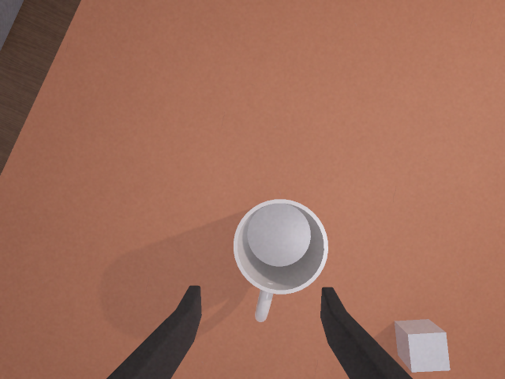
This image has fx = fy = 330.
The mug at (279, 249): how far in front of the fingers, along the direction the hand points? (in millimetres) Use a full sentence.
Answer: The along-axis distance from the fingertips to the mug at (279, 249) works out to 162 millimetres.
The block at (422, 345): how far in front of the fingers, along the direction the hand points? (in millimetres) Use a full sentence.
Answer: The along-axis distance from the fingertips to the block at (422, 345) works out to 106 millimetres.
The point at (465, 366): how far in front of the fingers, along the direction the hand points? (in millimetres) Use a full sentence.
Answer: The along-axis distance from the fingertips to the point at (465, 366) works out to 127 millimetres.
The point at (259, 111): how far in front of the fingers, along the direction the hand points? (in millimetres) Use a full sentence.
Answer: The along-axis distance from the fingertips to the point at (259, 111) works out to 208 millimetres.
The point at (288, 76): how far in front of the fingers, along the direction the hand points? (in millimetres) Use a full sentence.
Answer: The along-axis distance from the fingertips to the point at (288, 76) works out to 217 millimetres.
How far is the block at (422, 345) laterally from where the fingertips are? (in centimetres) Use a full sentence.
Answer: Relative to the jaws, the side-to-side position of the block at (422, 345) is 14.9 centimetres right.
